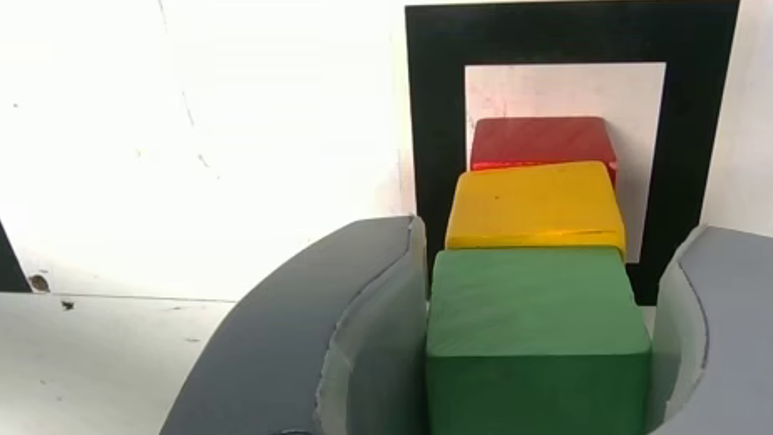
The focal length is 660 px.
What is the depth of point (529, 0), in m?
0.193
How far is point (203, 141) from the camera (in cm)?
23.0
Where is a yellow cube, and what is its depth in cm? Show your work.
Position in the image: (537, 204)
Edge pixels: (453, 202), (619, 208)
Size in the image = √((619 − 453)² + (208 − 202)²) = 166 px
Physical size ≈ 3.9 cm
Depth = focal length × physical size / size in the image = 660 × 3.9 / 166 = 15.5 cm
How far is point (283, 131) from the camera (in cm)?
22.4
